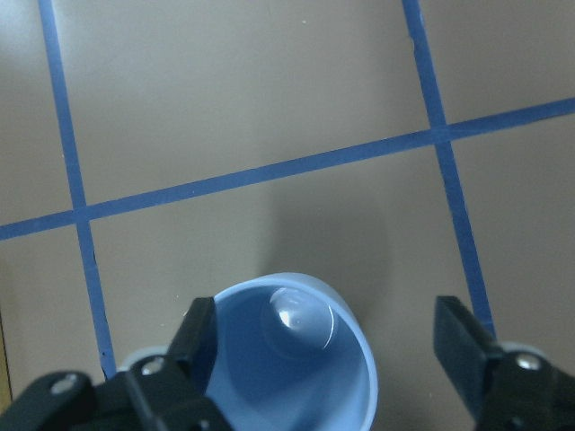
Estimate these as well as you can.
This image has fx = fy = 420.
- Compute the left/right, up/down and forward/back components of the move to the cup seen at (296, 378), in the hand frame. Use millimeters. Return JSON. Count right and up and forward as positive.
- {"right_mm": -12, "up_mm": -71, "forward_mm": 68}
